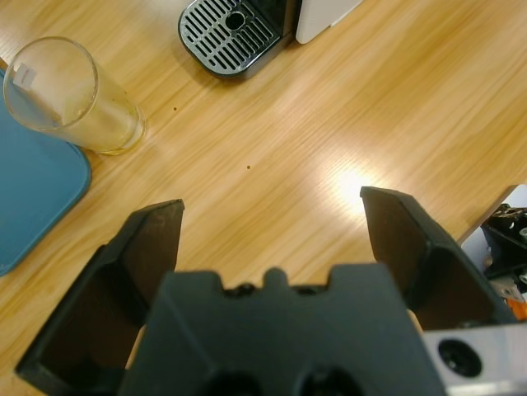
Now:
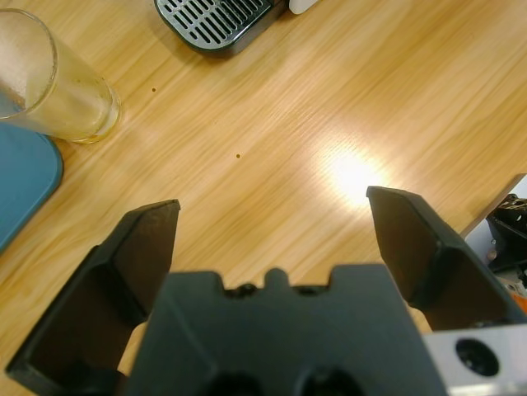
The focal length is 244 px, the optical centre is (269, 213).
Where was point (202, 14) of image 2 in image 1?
[220, 44]
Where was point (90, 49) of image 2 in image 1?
[120, 73]
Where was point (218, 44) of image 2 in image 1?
[233, 70]
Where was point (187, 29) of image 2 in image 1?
[206, 57]
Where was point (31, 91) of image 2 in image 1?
[70, 109]
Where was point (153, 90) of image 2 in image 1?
[174, 109]
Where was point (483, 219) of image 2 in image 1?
[478, 227]
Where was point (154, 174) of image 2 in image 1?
[172, 183]
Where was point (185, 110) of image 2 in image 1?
[202, 126]
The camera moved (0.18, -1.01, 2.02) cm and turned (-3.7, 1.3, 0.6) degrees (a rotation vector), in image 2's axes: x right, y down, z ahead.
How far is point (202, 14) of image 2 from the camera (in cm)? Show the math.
In image 1: (220, 44)
Lens distortion: small
Without the rotation = (220, 44) rotated by (3.7, -1.3, -0.6) degrees = (210, 19)
Shift in x = 210 − 202 = 8 px, too small to triangulate
Depth ≈ 20.5 cm
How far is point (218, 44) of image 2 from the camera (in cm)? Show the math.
In image 1: (233, 70)
Lens distortion: small
Without the rotation = (233, 70) rotated by (3.7, -1.3, -0.6) degrees = (224, 48)
Shift in x = 224 − 218 = 6 px, too small to triangulate
Depth ≈ 20.8 cm
